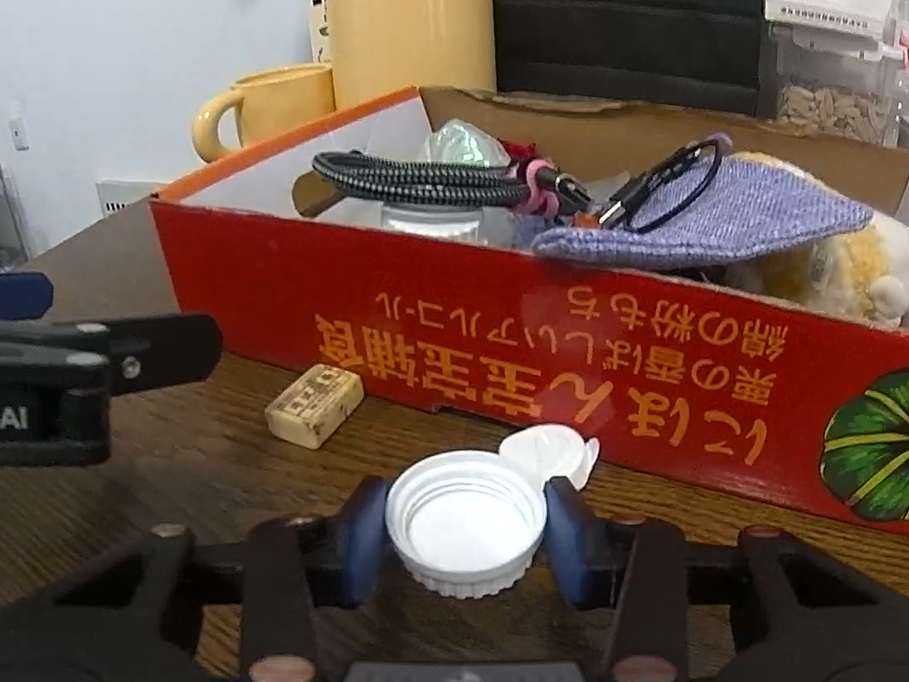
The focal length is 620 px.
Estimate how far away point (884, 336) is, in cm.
12.6
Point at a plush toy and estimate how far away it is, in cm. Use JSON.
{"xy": [848, 262], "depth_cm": 16.7}
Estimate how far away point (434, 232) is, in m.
0.206
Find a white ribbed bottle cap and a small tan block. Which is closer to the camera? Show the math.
White ribbed bottle cap: pixel (464, 523), depth ≈ 13.2 cm
Small tan block: pixel (314, 403), depth ≈ 20.9 cm
Comparison: 13.2 < 20.9
Closer to the camera: white ribbed bottle cap
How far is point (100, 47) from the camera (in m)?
0.936
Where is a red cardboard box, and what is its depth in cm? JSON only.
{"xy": [632, 353], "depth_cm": 16.4}
